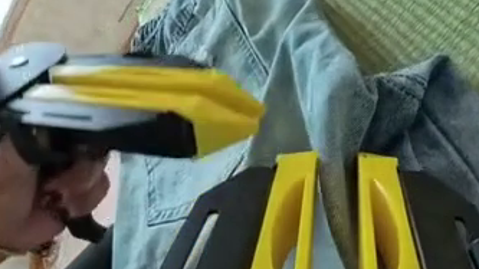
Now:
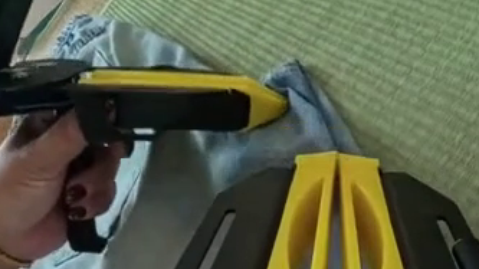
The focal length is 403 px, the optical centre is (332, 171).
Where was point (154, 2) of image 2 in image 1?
out of view
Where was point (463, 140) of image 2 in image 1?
out of view
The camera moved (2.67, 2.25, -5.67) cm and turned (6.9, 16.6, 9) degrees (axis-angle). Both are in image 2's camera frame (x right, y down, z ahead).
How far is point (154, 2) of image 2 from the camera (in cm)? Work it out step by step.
Same point in image 1: out of view, so can't triangulate
Estimated depth ~ 45.9 cm
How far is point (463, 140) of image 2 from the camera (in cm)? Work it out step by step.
Same point in image 1: out of view, so can't triangulate
Estimated depth ~ 20.7 cm
